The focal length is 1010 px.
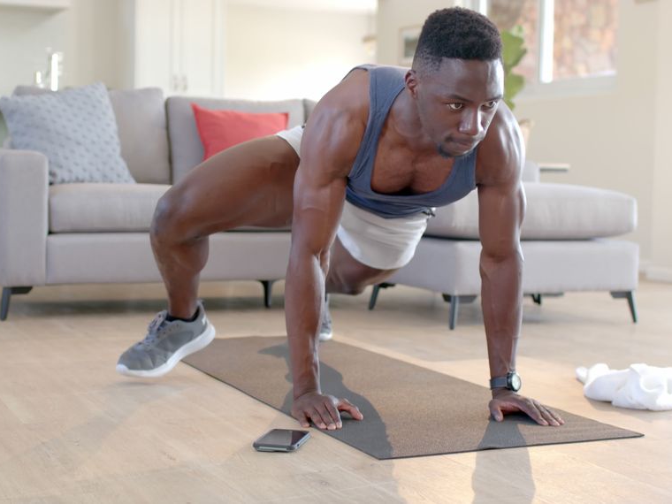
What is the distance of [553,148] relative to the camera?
257 inches

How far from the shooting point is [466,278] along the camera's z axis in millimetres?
3409

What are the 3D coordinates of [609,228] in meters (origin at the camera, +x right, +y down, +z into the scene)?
(0.98, -0.08, 3.69)

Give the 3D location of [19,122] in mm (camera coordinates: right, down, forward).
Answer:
(-1220, -499, 3821)

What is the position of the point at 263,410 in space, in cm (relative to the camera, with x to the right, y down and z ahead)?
(-15, 34, 213)

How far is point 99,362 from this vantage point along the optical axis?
2.65 m

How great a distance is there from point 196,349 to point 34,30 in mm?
6336

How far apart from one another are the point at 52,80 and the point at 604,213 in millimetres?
2981

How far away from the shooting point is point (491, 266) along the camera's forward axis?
6.68ft

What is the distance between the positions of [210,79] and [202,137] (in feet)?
12.8

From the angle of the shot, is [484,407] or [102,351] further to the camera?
[102,351]

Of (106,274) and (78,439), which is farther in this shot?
(106,274)

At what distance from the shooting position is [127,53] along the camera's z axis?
7.93 metres

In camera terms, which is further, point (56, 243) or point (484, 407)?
point (56, 243)

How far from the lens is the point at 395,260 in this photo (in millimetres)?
2590

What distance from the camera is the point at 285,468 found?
5.47 feet

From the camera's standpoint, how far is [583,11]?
6.45 m

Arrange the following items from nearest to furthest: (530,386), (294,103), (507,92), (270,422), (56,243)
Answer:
1. (270,422)
2. (530,386)
3. (56,243)
4. (294,103)
5. (507,92)

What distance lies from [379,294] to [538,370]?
6.30 ft

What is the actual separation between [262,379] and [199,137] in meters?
2.06

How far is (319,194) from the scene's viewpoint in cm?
189

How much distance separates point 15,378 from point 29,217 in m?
1.11

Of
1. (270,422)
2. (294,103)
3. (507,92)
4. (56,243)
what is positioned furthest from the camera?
(507,92)
